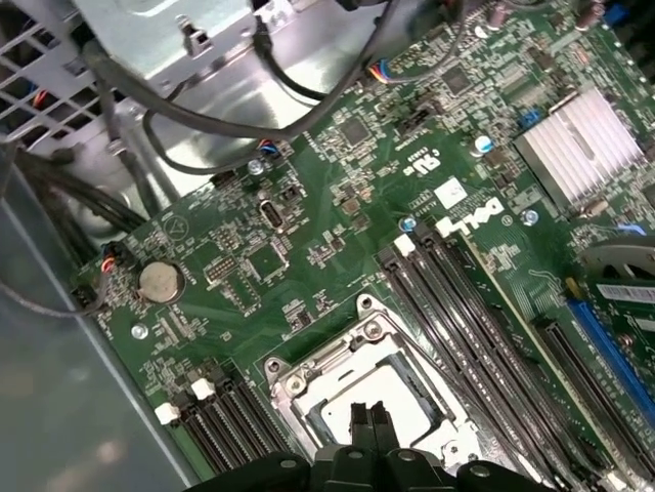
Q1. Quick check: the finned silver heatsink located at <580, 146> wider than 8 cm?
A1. no

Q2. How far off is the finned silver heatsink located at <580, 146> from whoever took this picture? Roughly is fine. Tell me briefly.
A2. Its depth is about 19 cm.

